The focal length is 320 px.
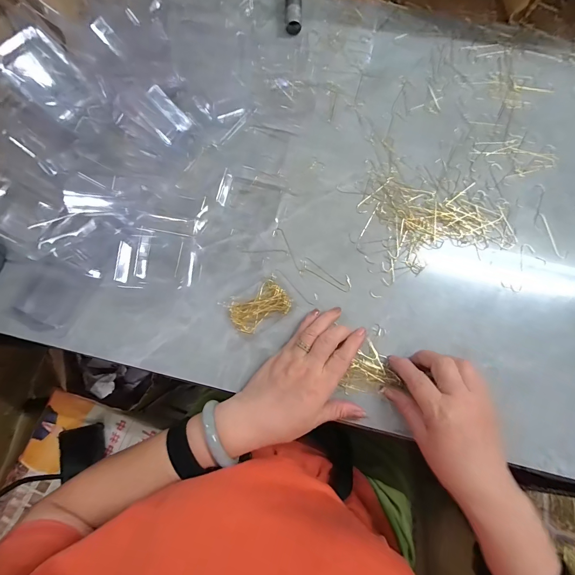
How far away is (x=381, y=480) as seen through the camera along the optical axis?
1.575 ft

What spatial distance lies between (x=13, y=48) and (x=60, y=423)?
1.968 feet

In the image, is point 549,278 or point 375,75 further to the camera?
point 375,75

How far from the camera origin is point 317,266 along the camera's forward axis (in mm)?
384

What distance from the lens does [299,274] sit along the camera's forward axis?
1.250 feet

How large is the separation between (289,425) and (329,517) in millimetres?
87

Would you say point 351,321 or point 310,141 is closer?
point 351,321

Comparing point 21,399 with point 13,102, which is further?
point 21,399

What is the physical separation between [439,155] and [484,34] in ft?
0.742

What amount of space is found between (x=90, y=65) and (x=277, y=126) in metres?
0.260

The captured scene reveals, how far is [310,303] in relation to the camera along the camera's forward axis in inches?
14.72

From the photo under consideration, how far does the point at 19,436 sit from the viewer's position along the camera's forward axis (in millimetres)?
664

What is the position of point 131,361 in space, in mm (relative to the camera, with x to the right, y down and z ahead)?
(-178, 84, 359)

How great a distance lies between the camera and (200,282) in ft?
1.235

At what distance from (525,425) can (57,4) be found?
30.84 inches

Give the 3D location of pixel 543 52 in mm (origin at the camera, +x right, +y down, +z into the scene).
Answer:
(377, -345, 463)

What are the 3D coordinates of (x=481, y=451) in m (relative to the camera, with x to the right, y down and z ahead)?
(0.174, 0.146, 0.282)

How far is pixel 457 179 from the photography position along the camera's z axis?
0.410 meters

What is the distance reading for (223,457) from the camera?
0.298 metres

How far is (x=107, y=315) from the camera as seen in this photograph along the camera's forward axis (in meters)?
0.370

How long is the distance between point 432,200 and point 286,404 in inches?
11.97

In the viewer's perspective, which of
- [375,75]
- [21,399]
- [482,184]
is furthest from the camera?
[21,399]

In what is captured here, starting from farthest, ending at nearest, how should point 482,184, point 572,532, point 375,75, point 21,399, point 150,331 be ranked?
1. point 21,399
2. point 572,532
3. point 375,75
4. point 482,184
5. point 150,331
